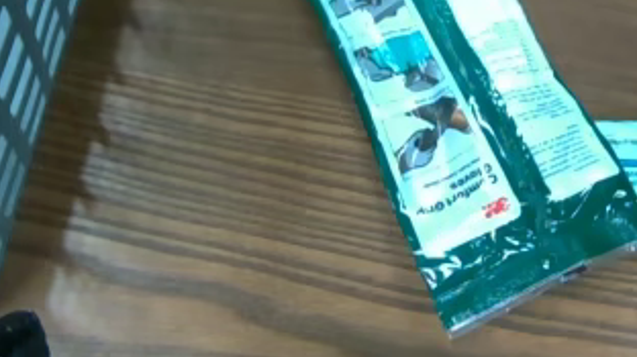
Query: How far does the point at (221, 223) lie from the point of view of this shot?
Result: 38.1 centimeters
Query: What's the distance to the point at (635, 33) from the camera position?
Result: 44.1 centimeters
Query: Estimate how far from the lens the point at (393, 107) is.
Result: 39.3 centimeters
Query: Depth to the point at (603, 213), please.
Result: 36.1 centimeters
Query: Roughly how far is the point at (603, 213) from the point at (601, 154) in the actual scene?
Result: 3.8 centimeters
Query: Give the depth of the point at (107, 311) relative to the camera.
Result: 36.5 centimeters
